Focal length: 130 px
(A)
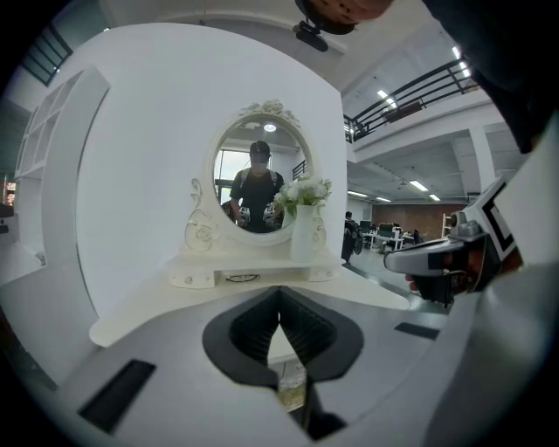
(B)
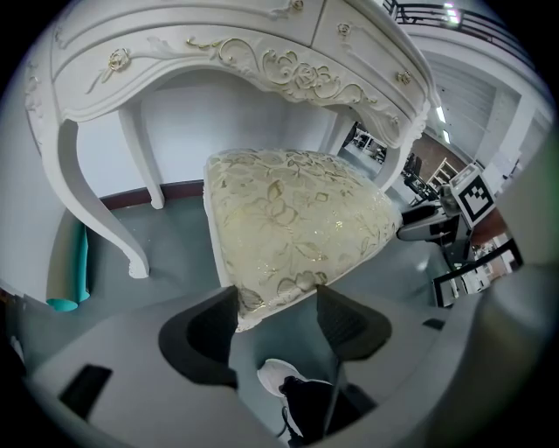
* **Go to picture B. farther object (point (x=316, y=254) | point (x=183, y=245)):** point (x=183, y=245)
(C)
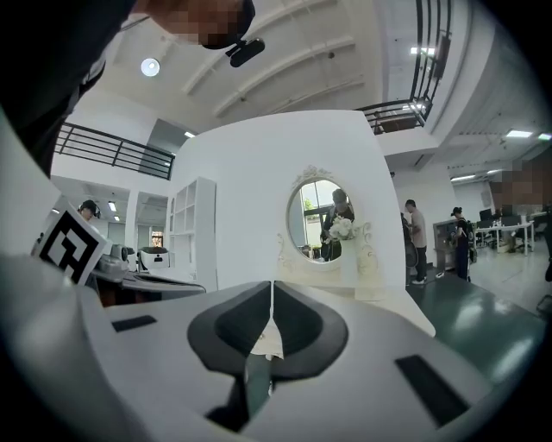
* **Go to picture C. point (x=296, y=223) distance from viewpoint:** 91 cm
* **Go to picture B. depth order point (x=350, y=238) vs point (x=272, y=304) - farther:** point (x=350, y=238)
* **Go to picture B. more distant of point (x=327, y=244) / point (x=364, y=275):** point (x=364, y=275)
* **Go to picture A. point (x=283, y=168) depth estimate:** 59 cm
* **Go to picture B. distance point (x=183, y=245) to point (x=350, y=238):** 64 cm
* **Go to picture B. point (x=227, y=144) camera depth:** 54 cm
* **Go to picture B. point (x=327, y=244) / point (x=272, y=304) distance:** 6 cm
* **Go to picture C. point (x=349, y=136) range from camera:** 74 cm
